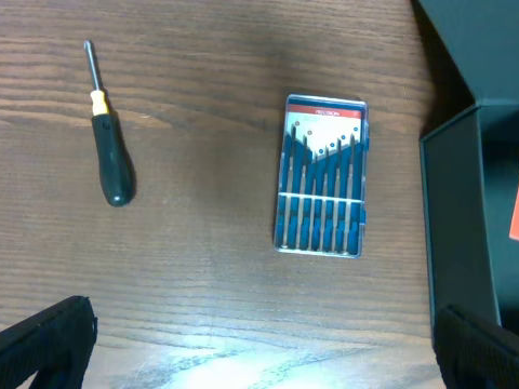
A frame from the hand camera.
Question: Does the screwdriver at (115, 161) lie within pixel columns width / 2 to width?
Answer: no

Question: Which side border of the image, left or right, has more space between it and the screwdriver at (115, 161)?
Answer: right

